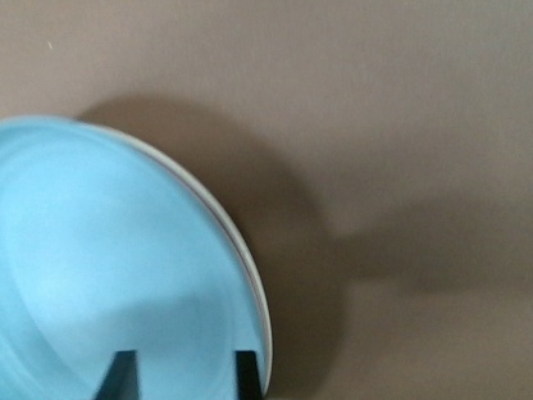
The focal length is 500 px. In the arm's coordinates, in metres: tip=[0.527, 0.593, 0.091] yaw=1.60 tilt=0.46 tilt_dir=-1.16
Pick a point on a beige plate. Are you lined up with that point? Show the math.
Beige plate: pixel (259, 296)
Where the gripper would land: (260, 284)
Gap right in the picture ≈ 0.011 m
Gap up in the picture ≈ 0.012 m (measured parallel to the ground, though from here the point appears below the landing spot)
Picture right, in the arm's axes = (cos(yaw), sin(yaw)) = (cos(1.60), sin(1.60)) = (-0.029, 1.000)
Picture up, in the arm's axes = (-sin(yaw), cos(yaw)) = (-1.000, -0.029)
Move = gap right × picture right + gap up × picture up = 0.011 × (-0.029, 1.000) + 0.012 × (-1.000, -0.029) = (-0.012, 0.011) m
Goal = tip + move = (0.527, 0.593) + (-0.012, 0.011) = (0.515, 0.604) m
Distance to move = √((-0.012)² + 0.011²) = 0.016 m
Lined up (within 0.02 m)? 0.016 < 0.02, so yes
